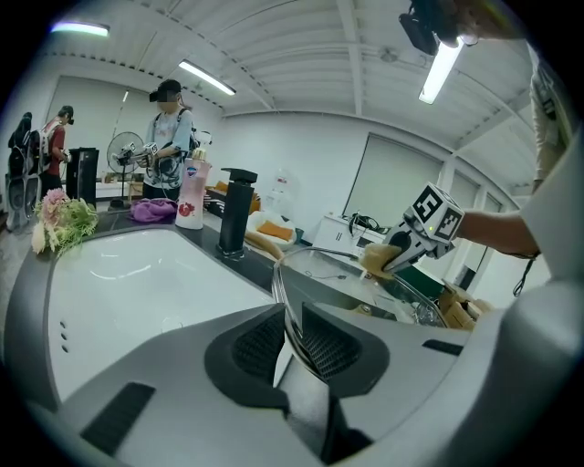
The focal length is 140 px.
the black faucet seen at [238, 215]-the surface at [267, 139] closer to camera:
black faucet seen at [238, 215]
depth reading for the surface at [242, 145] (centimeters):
324
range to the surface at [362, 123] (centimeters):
218
